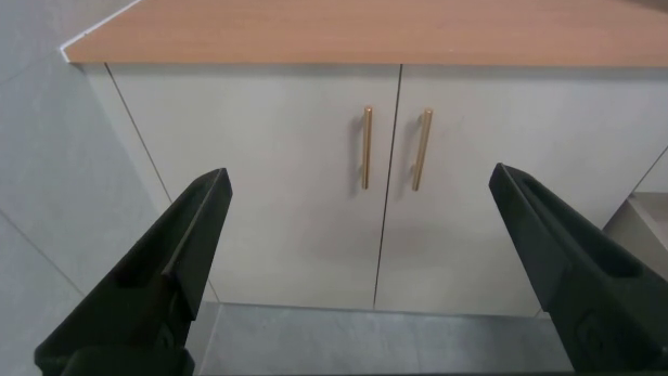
### distance from camera to pixel (194, 118)? Tell me briefly.
About 542 mm from the camera.

### Please give distance of pixel (641, 158) from pixel (194, 118). Tell me briefly.
About 719 mm, straight-line.

### Depth of pixel (271, 328) from the viewer? Tell me briefly.
Depth: 1026 mm.

### Tell me the distance from the viewpoint to pixel (236, 305). Answer in a sentence.
It's roughly 1072 mm from the lens.

### Find the distance between pixel (105, 245) and the camera. Answer in a sentence.
It's roughly 557 mm from the lens.

### Depth comparison between pixel (311, 195) and pixel (74, 72): which is farther? Answer in a sentence.
Pixel (311, 195) is more distant.

